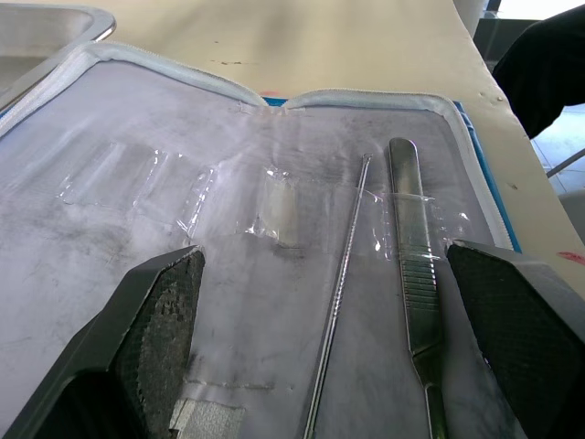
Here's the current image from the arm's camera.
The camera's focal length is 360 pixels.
Estimate the extra distance from the camera to pixel (456, 254) compared with pixel (531, 326). Roughly is fine.
=> Something like 28 millimetres.
Which is nearer to us in this shot, pixel (424, 37) or pixel (207, 339)?
=> Pixel (207, 339).
So how far away from us is pixel (386, 421) in this picture? Roughly is fine.
=> Somewhere near 71 millimetres.
In this picture, how far from the camera is pixel (399, 364)? Roughly is fine.
=> It's 79 millimetres away.
Determine the distance from pixel (207, 339) to pixel (456, 254). Roughly is fine.
=> Estimated: 66 millimetres.
is the camera less than 100 millimetres away from pixel (381, 401)
=> yes
